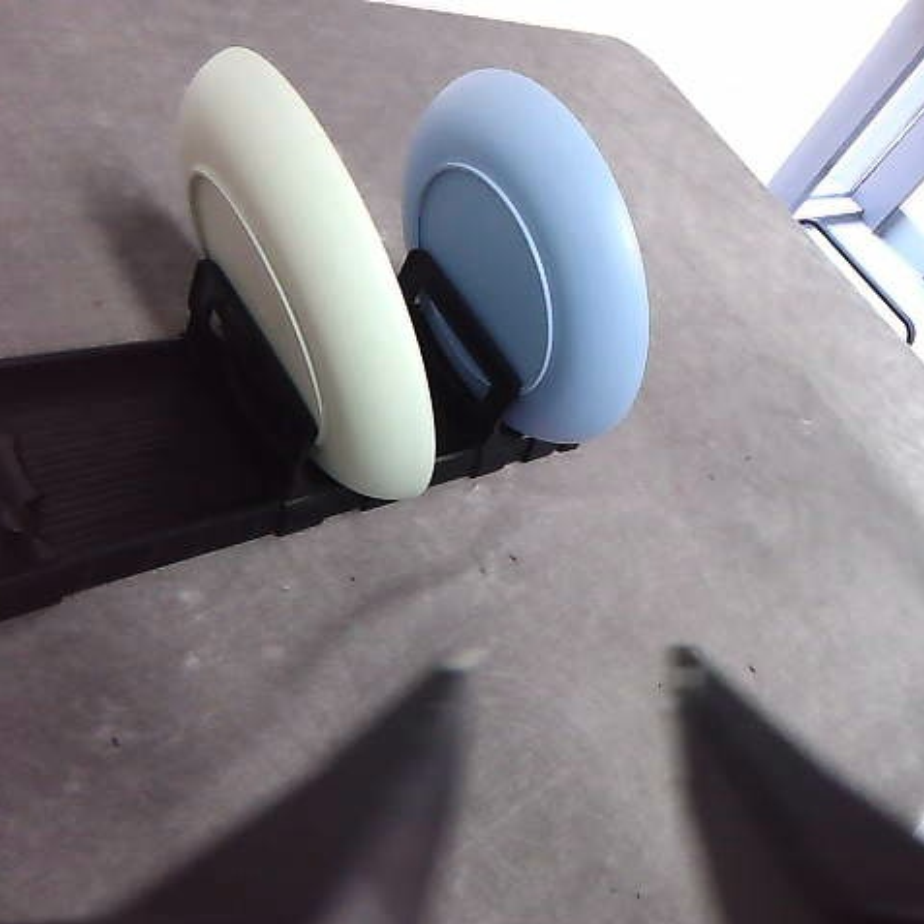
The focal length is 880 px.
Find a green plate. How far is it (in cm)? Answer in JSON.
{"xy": [314, 272], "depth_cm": 29.9}
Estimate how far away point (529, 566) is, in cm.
49.5
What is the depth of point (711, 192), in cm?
92.9
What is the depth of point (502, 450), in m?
0.515
